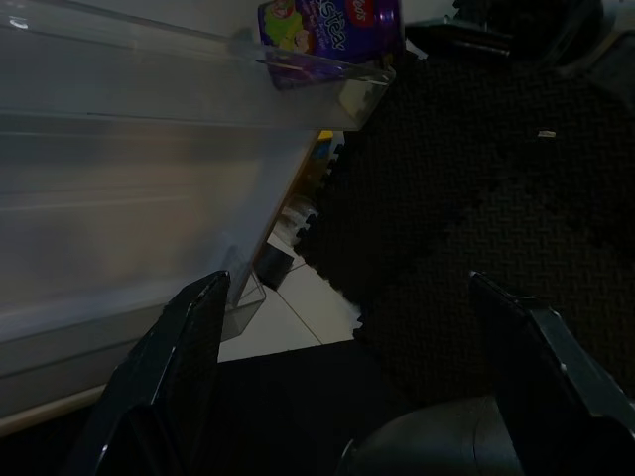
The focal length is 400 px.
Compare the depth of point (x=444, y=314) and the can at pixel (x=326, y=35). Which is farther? point (x=444, y=314)
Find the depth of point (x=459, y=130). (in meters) 0.922 m
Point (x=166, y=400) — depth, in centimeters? 6.9 cm
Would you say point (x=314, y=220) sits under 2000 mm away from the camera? yes
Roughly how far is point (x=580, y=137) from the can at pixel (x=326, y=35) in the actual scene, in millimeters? 765 mm
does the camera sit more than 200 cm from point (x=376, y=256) no
